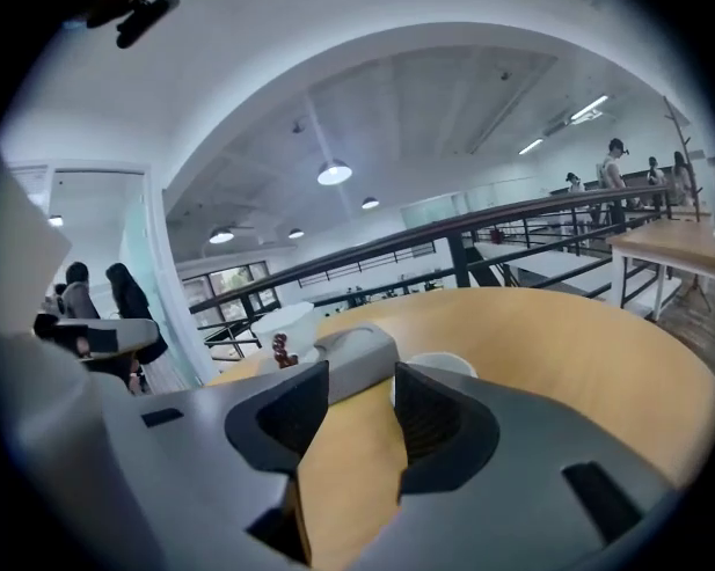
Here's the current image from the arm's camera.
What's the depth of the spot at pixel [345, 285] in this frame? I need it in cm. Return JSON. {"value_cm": 668.5}
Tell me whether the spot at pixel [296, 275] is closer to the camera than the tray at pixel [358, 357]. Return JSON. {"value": false}
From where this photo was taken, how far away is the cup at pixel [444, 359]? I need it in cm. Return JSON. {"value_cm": 19.1}
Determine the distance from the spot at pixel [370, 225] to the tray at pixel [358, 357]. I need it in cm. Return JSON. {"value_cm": 597.9}
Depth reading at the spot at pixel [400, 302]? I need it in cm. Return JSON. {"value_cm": 60.2}
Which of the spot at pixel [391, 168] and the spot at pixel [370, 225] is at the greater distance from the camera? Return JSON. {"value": "spot at pixel [370, 225]"}
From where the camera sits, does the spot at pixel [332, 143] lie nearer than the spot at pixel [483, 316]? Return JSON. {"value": false}
